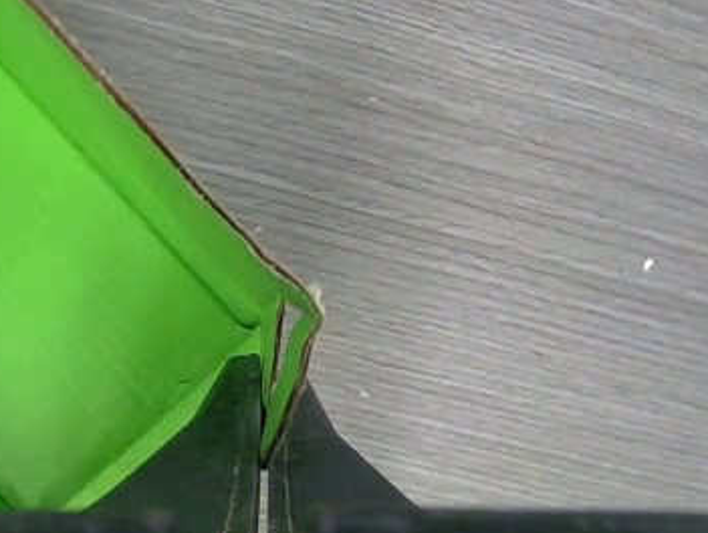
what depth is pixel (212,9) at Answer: 0.217 metres
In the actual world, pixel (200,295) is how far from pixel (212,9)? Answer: 0.080 metres
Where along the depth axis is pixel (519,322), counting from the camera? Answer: 0.227 metres
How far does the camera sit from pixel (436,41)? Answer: 0.230 metres
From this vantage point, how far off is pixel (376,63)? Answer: 0.225 metres
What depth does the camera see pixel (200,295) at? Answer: 0.207 metres
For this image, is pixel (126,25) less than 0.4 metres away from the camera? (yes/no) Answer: Yes
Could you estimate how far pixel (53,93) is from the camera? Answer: 0.196 metres
